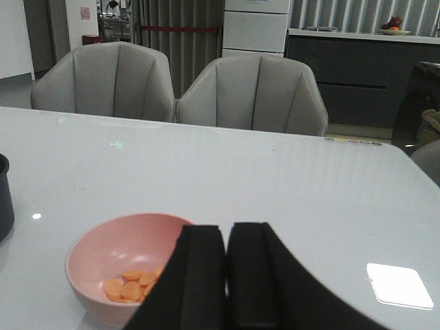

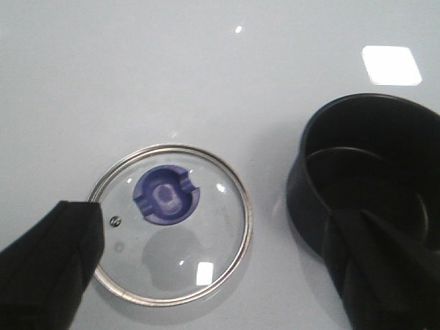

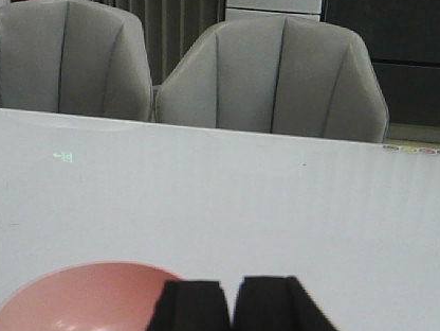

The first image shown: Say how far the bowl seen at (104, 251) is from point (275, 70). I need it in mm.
921 mm.

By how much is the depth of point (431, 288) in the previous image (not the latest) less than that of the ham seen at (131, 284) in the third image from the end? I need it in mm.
271 mm.

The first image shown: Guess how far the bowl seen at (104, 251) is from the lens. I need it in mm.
360 mm.

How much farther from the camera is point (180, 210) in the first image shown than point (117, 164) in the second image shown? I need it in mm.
113 mm.

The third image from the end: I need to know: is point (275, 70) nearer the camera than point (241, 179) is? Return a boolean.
False

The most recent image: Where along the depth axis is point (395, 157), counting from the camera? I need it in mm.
812 mm.

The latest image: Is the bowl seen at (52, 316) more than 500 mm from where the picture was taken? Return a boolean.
False

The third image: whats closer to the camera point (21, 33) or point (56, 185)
Point (56, 185).

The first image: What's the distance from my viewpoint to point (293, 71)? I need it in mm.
1112 mm.

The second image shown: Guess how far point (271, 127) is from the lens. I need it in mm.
449 mm.

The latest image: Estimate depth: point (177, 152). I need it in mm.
788 mm.

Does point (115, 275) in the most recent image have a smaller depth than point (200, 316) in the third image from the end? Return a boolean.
False

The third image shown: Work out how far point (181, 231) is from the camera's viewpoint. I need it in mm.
555 mm.

